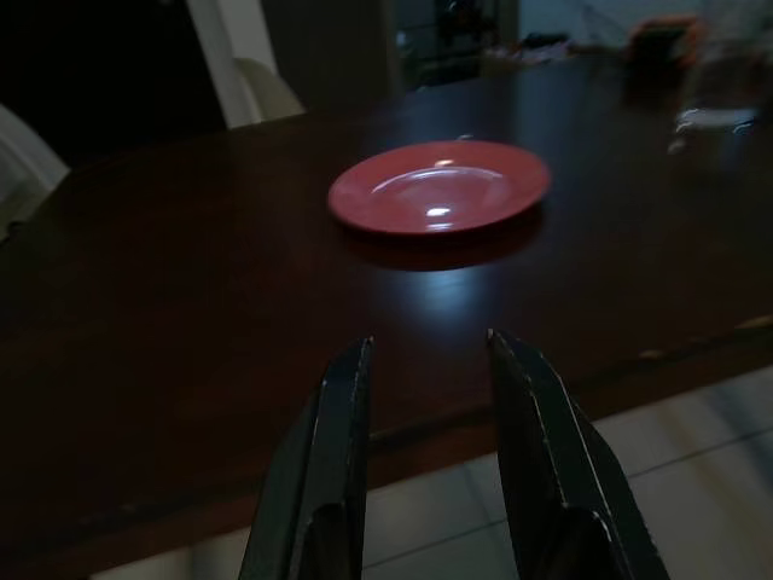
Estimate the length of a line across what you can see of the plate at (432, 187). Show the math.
True span ≈ 19.7 cm
Edges: (329, 193), (549, 181)
Span in the image = sqrt((549 - 329)^2 + (193 - 181)^2) = 220 px
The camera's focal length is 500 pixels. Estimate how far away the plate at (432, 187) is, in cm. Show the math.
Distance = focal length * true span / span in the image = 500 * 19.7 / 220 = 44.8 cm
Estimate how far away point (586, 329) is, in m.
0.28
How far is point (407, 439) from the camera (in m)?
0.24
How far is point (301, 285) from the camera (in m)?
0.36
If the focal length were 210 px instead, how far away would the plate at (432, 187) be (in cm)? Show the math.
Distance = focal length * true span / span in the image = 210 * 19.7 / 220 = 18.8 cm
